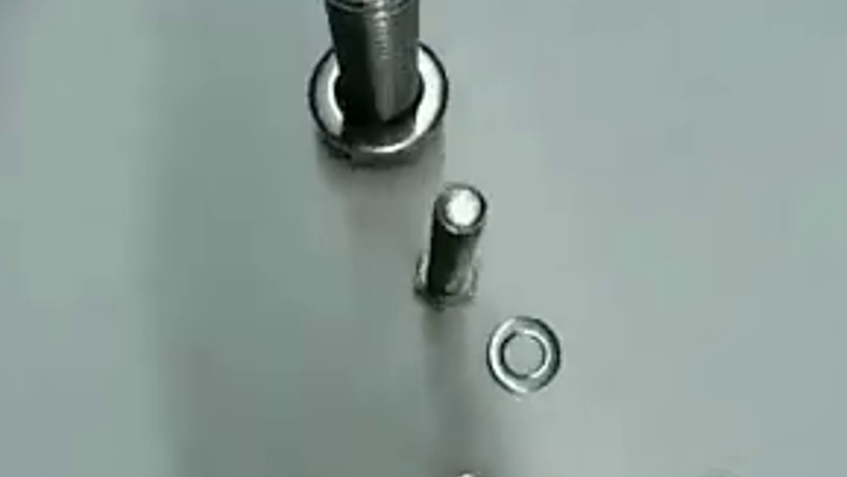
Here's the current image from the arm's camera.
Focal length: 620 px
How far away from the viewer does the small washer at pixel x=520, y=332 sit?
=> 6.4 in
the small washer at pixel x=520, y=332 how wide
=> 0.8 in
